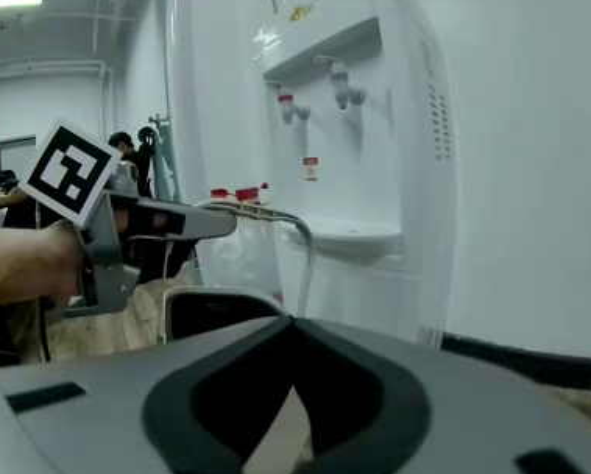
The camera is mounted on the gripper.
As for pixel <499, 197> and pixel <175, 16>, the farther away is pixel <175, 16>.
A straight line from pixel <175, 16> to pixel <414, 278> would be 1.095 m long.
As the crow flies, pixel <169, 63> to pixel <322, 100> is 0.726 m.
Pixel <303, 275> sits 0.445 m from the camera.
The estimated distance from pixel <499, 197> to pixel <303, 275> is 0.427 m.
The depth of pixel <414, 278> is 0.294 m.
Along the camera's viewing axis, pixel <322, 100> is 0.338 m out.
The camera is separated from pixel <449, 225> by 0.407 m.
